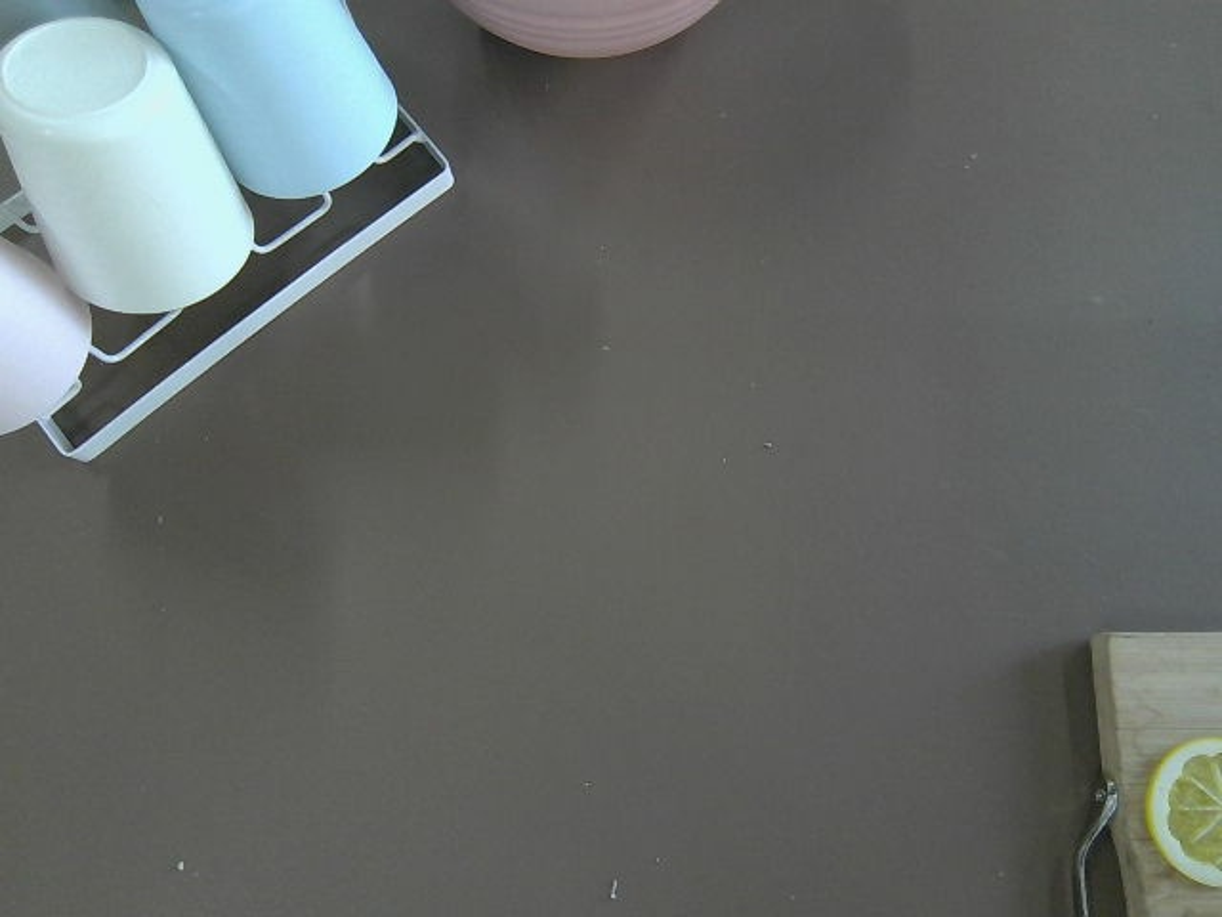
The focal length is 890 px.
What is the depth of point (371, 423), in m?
0.423
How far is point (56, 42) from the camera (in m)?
0.291
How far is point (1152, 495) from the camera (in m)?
0.413
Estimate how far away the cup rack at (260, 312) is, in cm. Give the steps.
True size: about 23.0 cm
Opposite edges: (40, 425), (424, 132)
Apparent size = sqrt((424 - 40)^2 + (425 - 132)^2) = 483 px
Distance from the camera = focal length * true size / apparent size = 890 * 23.0 / 483 = 42.4 cm
